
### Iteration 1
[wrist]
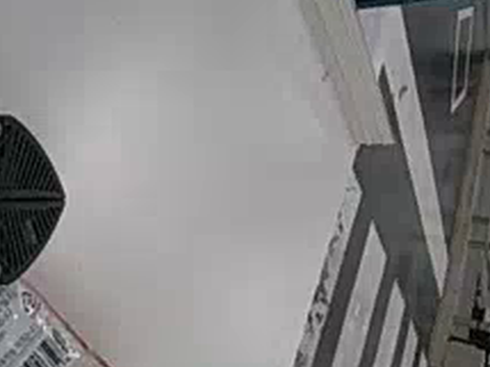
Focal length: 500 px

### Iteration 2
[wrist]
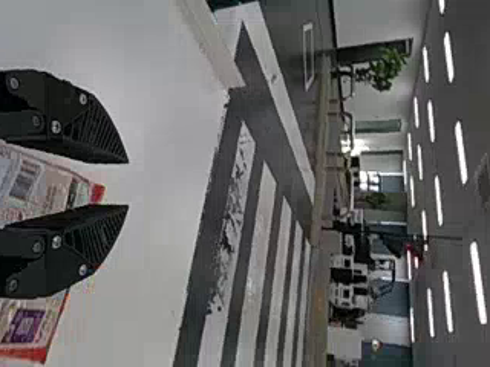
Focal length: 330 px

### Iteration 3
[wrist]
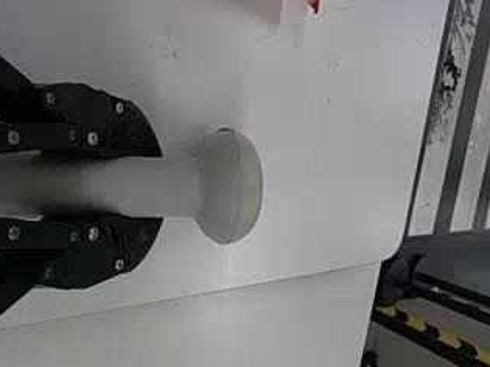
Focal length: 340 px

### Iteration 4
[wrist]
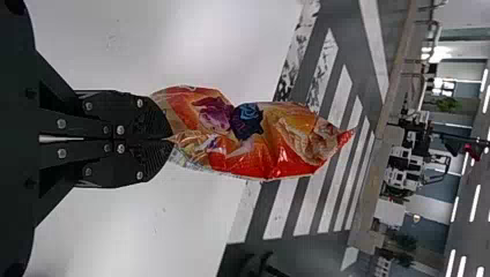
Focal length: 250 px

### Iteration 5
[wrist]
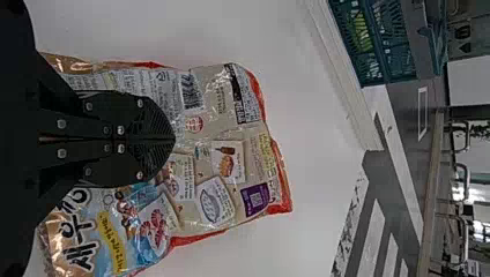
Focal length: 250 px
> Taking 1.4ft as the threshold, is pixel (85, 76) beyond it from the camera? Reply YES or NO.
NO.
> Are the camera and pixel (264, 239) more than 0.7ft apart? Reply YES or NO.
YES.
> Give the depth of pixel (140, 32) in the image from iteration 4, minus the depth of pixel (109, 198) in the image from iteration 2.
-0.2ft.
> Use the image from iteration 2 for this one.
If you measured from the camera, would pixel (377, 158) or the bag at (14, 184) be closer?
The bag at (14, 184).
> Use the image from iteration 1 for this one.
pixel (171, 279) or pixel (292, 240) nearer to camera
Pixel (171, 279).
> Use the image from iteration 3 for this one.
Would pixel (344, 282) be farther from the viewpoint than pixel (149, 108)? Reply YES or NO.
YES.
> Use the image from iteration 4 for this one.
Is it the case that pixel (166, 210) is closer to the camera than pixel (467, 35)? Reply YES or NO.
YES.
